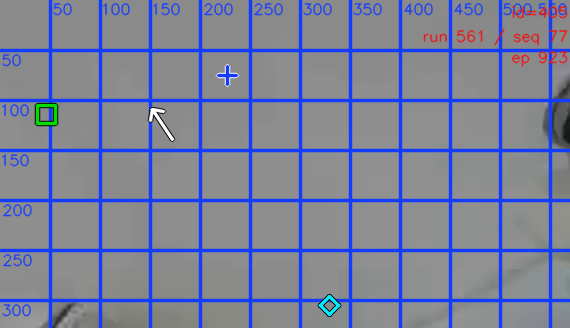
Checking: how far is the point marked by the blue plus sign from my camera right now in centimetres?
approximately 70.1cm
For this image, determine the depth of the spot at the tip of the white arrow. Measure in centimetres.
approximately 71.3cm
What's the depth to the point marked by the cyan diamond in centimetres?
approximately 74.1cm
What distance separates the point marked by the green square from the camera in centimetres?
approximately 72.3cm
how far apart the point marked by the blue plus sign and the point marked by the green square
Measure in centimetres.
approximately 21.6cm
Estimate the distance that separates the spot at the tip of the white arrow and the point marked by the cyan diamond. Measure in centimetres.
approximately 29.8cm
